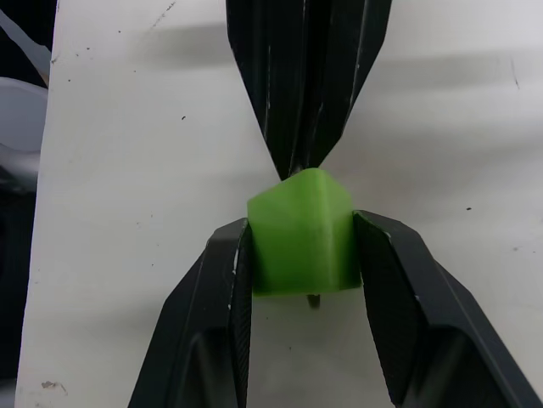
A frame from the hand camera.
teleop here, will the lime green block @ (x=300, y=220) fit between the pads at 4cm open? yes
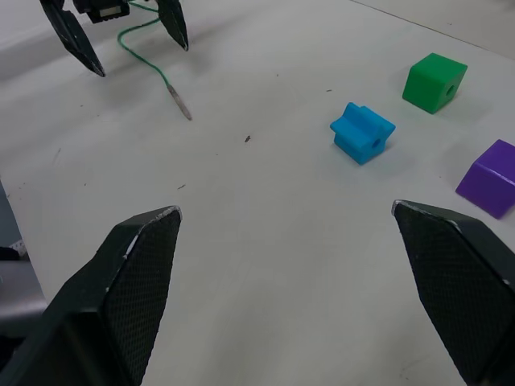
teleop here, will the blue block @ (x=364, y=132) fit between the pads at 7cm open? yes
